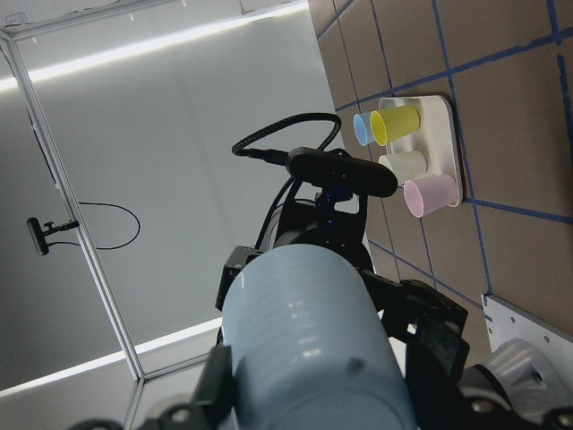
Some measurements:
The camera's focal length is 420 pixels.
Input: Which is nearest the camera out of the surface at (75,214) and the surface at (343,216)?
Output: The surface at (343,216) is the nearer one.
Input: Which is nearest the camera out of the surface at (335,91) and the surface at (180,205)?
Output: The surface at (335,91) is the nearer one.
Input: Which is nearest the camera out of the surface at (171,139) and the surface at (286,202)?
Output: The surface at (286,202) is the nearer one.
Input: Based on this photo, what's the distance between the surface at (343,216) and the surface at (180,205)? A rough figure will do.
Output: About 2.2 m.
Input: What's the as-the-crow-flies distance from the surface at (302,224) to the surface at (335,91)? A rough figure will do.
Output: Just about 1.1 m.
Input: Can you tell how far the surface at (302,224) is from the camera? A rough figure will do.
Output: Maybe 0.3 m.
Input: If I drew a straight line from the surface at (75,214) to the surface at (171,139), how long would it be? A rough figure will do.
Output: Around 1.1 m, point to point.
